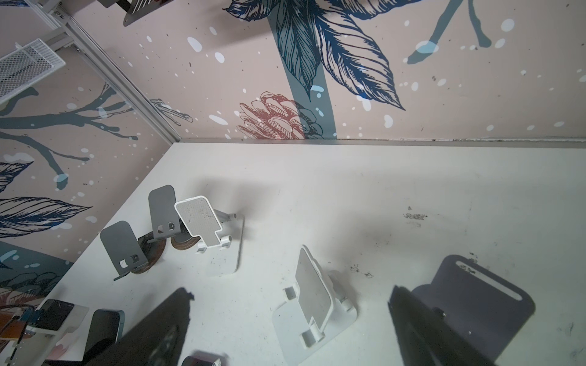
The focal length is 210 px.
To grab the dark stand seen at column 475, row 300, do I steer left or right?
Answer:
right
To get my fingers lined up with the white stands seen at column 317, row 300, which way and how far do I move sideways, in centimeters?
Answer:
right 2.5
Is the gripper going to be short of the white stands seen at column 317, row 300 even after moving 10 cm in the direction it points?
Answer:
no
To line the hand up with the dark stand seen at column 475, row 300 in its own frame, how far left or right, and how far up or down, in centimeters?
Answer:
right 15.6 / down 7.5
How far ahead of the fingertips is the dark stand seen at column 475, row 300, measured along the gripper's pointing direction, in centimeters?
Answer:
5.2
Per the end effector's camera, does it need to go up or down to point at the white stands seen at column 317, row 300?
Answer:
down
